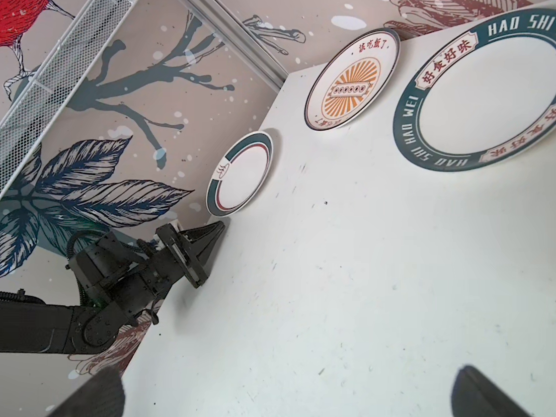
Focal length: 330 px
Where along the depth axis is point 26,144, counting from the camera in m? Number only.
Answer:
0.56
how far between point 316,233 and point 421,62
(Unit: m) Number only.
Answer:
0.25
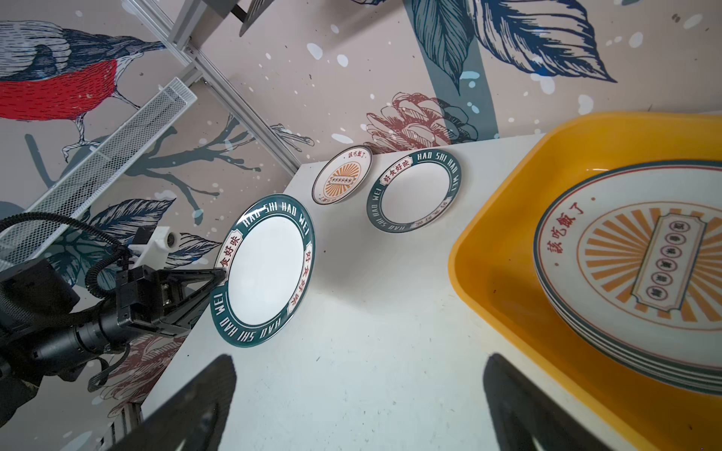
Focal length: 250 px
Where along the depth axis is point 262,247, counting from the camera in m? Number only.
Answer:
0.34
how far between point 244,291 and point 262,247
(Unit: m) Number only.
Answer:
0.06
